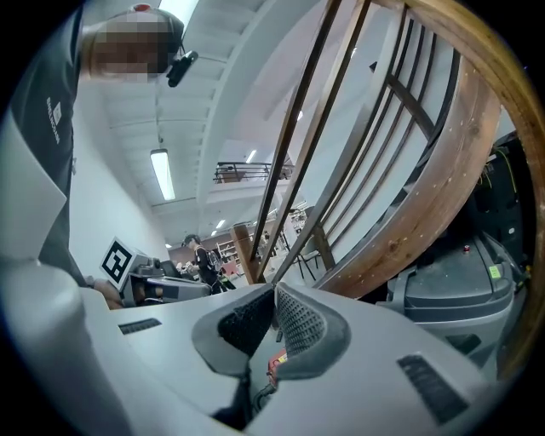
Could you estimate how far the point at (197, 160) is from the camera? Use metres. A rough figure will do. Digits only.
1.9
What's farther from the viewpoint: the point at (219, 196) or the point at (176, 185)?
point at (219, 196)
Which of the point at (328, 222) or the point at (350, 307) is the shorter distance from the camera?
point at (350, 307)
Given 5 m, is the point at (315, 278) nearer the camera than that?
Yep
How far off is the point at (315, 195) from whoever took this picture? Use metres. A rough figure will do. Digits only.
2.3
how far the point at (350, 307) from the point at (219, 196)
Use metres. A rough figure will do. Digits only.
3.5
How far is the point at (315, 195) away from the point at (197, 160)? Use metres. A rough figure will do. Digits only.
2.2
